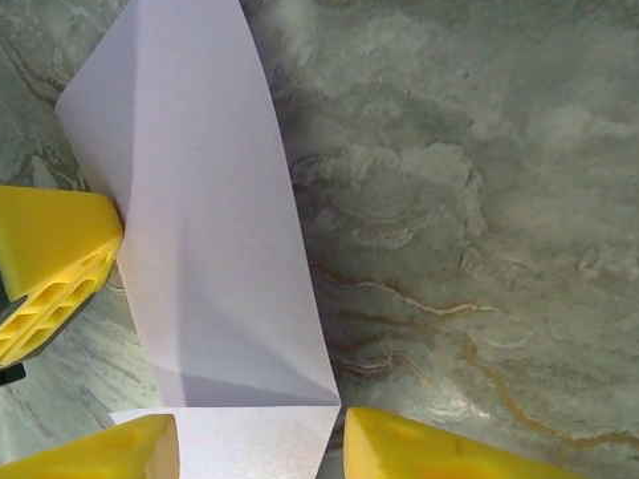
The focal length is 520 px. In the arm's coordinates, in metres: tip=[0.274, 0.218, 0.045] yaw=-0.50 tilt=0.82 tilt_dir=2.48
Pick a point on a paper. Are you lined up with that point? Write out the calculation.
Paper: pixel (167, 113)
Spot straight below the gripper: (362, 369)
Offset right in the image ≈ -0.061 m
Offset up in the image ≈ 0.052 m
Image right, in the arm's axes = (cos(yaw), sin(yaw)) = (cos(-0.50), sin(-0.50)) = (0.878, -0.479)
Image up, in the arm's axes = (-sin(yaw), cos(yaw)) = (0.479, 0.878)
Move = offset right × image right + offset up × image up = -0.061 × (0.878, -0.479) + 0.052 × (0.479, 0.878) = (-0.029, 0.075) m
Goal = tip + move = (0.274, 0.218) + (-0.029, 0.075) = (0.245, 0.293) m
Length of the move = √((-0.029)² + 0.075²) = 0.080 m
Lined up (within 0.02 m)? 0.080 ≥ 0.02, so no
